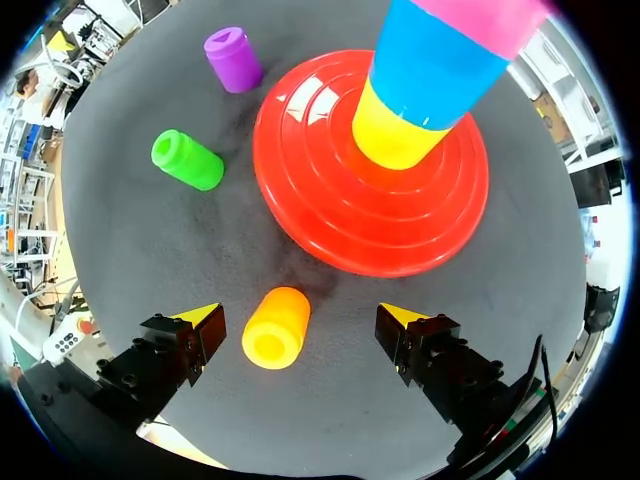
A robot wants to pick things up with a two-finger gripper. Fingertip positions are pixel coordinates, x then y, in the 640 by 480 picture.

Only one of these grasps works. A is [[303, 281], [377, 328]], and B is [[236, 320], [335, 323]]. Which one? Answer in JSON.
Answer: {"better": "B", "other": "slips"}

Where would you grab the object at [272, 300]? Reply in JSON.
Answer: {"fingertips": [[242, 298], [321, 339]]}

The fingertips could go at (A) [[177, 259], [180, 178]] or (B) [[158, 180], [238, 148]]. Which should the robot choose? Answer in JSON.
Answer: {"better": "B", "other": "finger_hits_object"}

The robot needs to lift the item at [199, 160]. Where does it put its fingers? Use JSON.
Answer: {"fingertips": [[177, 196], [213, 134]]}

